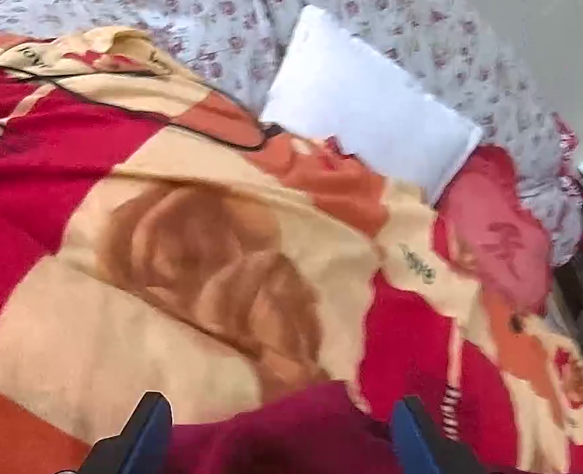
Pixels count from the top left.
viewer distance to the white rectangular pillow at pixel <366, 114> (millimeters) = 652
more distant: the red heart-shaped cushion at pixel <493, 241> or the big plush blanket at pixel <31, 294> = red heart-shaped cushion
line length the red heart-shaped cushion at pixel <493, 241> to the white rectangular pillow at pixel <366, 114> (millimeters) = 383
point <186, 174> or point <465, 213> nearer camera = point <186, 174>
point <243, 185> vs point <569, 304> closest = point <243, 185>
